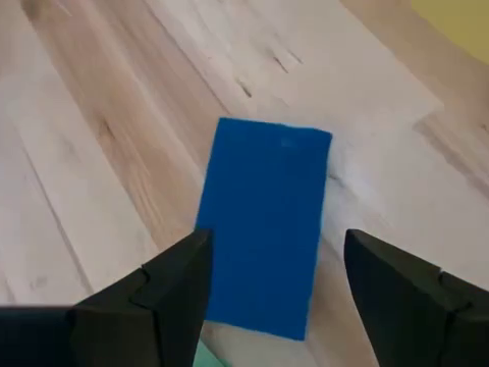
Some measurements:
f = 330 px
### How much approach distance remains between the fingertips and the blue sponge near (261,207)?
It's 52 mm.

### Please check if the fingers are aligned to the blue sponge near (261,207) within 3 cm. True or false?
true

